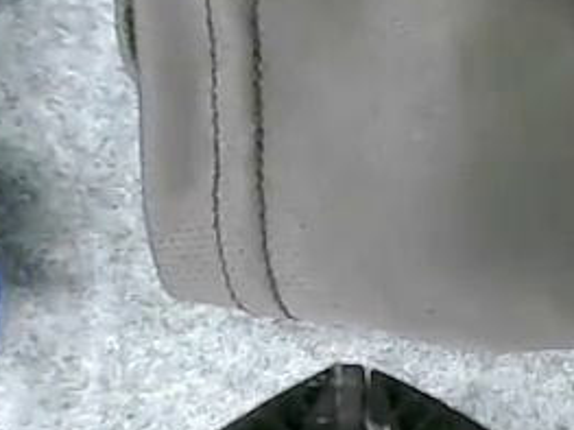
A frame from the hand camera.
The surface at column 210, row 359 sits 18.5 cm from the camera.
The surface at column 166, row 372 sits 18.6 cm from the camera.
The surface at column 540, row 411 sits 18.0 cm from the camera.
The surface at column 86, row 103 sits 17.2 cm from the camera.
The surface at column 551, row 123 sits 16.0 cm from the camera.
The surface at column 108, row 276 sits 18.2 cm from the camera.
